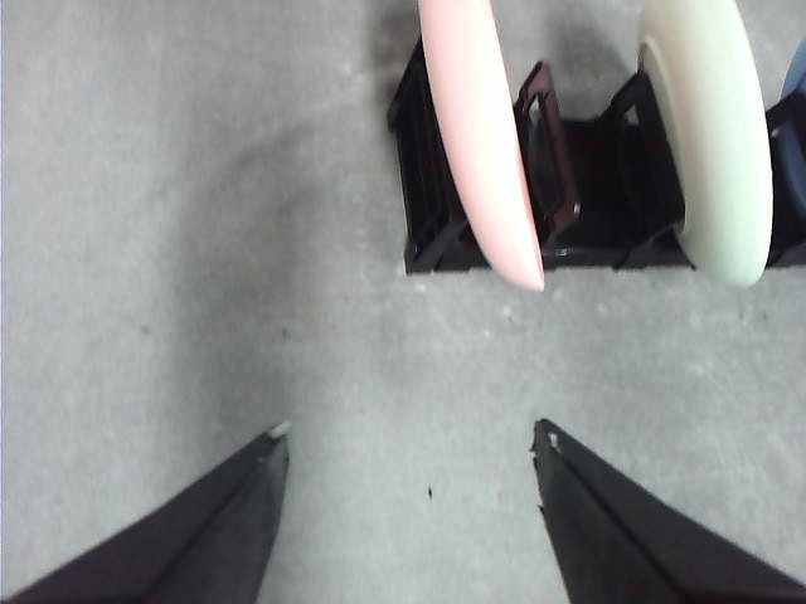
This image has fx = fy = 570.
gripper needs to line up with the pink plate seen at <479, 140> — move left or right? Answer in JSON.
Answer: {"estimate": "right"}
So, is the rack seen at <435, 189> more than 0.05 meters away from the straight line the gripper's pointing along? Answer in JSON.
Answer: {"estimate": false}
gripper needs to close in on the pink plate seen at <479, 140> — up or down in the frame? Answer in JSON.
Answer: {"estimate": "up"}
